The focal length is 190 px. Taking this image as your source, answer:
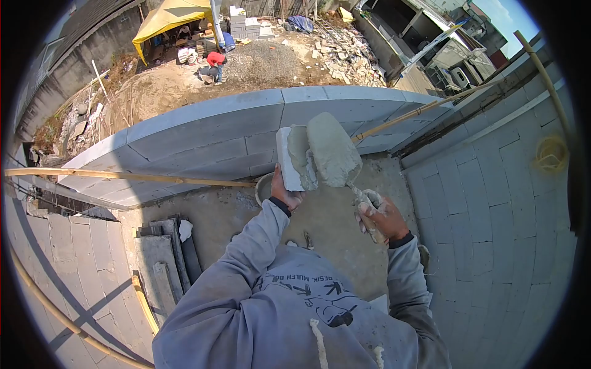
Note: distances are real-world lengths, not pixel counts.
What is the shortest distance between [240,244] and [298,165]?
0.21 meters

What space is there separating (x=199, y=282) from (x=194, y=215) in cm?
118.9

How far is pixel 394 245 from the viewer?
0.36m

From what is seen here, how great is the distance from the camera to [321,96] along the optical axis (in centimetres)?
63.9

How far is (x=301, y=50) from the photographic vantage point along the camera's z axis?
750.9 centimetres

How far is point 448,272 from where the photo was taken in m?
1.14

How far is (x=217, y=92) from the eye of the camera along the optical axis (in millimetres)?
6133

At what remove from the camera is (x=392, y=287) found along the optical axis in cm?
34.0

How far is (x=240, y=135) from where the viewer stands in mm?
752

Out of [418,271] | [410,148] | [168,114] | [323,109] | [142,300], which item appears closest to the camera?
[418,271]

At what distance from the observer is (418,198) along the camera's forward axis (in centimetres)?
150.3

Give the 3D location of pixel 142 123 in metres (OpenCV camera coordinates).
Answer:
(-0.548, -0.235, 0.483)

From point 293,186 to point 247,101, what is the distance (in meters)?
0.36

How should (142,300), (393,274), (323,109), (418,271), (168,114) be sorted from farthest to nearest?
(142,300), (323,109), (168,114), (393,274), (418,271)

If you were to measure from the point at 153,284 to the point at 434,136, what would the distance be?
2367mm

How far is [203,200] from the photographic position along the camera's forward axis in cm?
127.6

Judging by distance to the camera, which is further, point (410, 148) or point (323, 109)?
point (410, 148)

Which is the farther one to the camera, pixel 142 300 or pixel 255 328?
pixel 142 300

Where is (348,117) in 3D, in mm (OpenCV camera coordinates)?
(249, -337, 826)

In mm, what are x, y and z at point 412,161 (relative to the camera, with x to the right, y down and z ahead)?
(1107, -261, 1543)

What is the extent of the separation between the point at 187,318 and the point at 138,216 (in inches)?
59.63

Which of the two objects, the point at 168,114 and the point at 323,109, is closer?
the point at 168,114

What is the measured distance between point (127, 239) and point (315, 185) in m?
1.67
